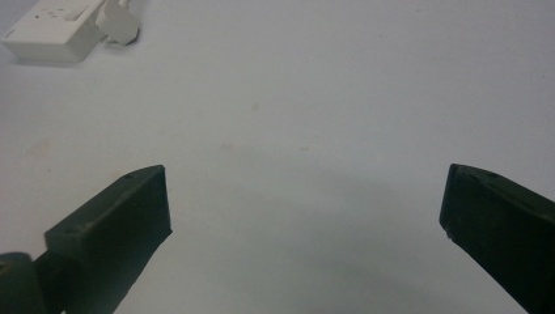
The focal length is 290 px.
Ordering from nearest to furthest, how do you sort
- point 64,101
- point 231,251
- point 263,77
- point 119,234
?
point 119,234 → point 231,251 → point 263,77 → point 64,101

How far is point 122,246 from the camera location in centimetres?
6.7

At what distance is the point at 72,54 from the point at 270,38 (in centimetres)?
21.0

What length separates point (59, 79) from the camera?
298 millimetres

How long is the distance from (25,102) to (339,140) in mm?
310

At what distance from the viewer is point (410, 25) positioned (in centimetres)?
26.7

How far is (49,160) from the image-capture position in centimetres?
23.4

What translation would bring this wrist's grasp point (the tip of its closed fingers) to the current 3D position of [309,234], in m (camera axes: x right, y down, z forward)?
(0.011, 0.041, 0.059)

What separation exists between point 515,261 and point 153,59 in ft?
1.043

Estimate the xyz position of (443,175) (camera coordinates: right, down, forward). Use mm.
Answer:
(106, 12, 180)

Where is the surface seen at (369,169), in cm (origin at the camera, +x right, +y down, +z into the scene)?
(6.2, 0.9, 19.0)

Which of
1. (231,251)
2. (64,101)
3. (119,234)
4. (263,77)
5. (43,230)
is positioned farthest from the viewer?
(64,101)

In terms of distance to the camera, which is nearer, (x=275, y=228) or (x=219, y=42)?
(x=275, y=228)

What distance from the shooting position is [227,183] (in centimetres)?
19.9

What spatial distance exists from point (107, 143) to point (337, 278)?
0.206 meters

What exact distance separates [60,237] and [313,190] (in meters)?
0.148

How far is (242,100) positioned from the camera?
242 millimetres

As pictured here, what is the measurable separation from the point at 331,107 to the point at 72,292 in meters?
0.198

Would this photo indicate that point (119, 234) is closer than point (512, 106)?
Yes

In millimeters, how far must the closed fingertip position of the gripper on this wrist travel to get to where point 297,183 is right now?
80

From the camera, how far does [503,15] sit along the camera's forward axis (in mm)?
258

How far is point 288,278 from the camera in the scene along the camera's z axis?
0.159 meters

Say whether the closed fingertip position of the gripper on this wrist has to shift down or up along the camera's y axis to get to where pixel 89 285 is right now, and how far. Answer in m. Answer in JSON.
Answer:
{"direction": "down", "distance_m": 0.020}

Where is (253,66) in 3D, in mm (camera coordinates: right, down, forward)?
(-22, -85, 265)

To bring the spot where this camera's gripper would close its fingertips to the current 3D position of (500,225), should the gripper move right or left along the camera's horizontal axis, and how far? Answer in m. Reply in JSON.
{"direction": "right", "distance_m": 0.048}

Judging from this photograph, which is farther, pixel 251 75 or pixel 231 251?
pixel 251 75

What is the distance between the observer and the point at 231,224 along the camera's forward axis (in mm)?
181
